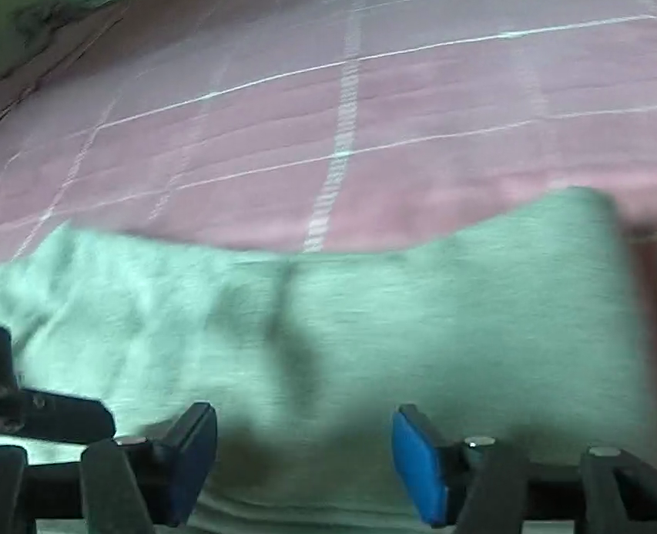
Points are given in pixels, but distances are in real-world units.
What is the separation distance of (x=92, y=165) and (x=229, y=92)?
0.560ft

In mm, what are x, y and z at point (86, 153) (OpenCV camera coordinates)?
(-278, -133, 621)

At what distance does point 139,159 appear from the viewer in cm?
55.4

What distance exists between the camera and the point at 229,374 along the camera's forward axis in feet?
0.91

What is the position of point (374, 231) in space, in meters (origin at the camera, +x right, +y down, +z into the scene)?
(0.028, -0.022, 0.354)

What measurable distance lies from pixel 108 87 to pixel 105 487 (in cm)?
84.3

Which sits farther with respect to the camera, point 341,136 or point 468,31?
point 468,31

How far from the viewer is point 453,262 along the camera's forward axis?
0.906 feet

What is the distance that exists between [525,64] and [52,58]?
1.11m

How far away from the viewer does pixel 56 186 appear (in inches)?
22.91

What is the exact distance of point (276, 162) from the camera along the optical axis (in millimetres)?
459

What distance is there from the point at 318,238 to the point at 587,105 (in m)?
0.23

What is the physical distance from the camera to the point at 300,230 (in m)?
0.38

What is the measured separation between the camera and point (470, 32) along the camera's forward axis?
559 mm

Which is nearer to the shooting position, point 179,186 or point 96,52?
point 179,186

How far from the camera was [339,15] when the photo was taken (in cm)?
72.2

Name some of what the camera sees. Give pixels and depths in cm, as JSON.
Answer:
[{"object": "bed", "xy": [552, 83], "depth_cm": 43.8}, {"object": "pants", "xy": [360, 330], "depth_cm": 27.1}]

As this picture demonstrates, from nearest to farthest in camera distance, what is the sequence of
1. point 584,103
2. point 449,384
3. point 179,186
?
point 449,384, point 584,103, point 179,186
